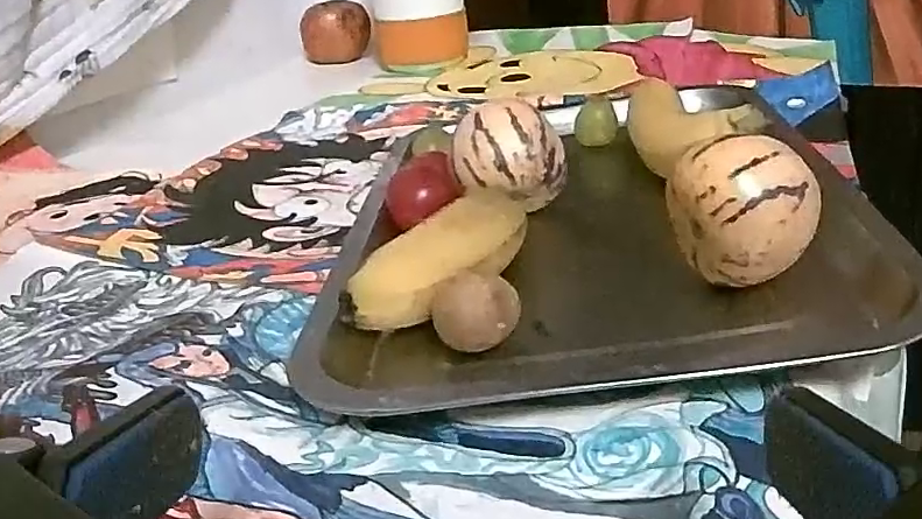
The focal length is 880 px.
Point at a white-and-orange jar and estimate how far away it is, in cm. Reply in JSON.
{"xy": [417, 12], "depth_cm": 71.5}
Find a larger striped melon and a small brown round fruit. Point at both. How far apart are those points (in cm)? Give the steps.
Larger striped melon: pixel (744, 207), depth ~ 26.7 cm
Small brown round fruit: pixel (476, 311), depth ~ 26.9 cm
Gap across the image ~ 9.0 cm
Depth gap = 26.9 - 26.7 = 0.2 cm
Straight-line distance = sqrt(gap across the image**2 + depth gap**2) = sqrt(9.0**2 + 0.2**2) = 9.0 cm
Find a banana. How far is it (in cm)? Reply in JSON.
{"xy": [438, 262], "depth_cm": 29.4}
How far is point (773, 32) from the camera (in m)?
0.926
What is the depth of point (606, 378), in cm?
23.9
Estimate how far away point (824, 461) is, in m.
0.102
